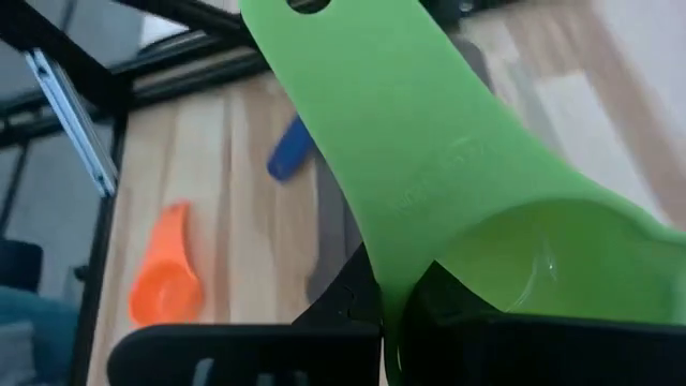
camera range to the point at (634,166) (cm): 27
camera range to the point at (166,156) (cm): 40
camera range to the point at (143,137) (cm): 42
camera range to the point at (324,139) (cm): 7
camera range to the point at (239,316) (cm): 30
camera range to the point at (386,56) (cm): 7
